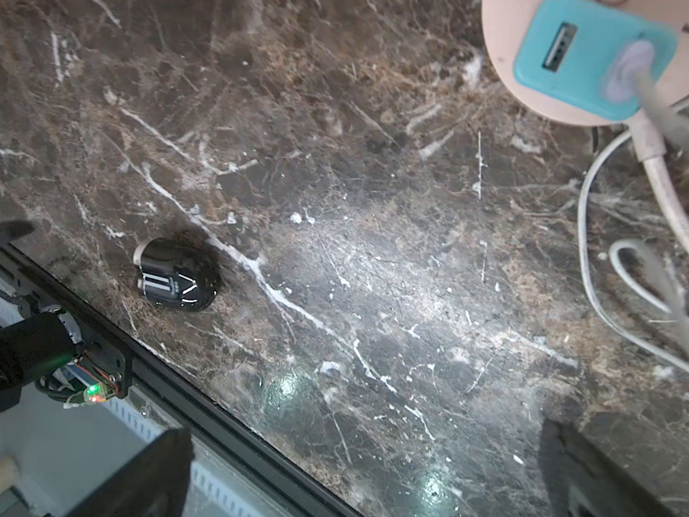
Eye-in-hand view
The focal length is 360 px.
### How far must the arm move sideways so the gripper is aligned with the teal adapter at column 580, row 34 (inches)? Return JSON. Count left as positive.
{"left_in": -2.5}

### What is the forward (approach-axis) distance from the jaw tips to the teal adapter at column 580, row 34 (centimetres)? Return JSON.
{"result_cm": 6.1}

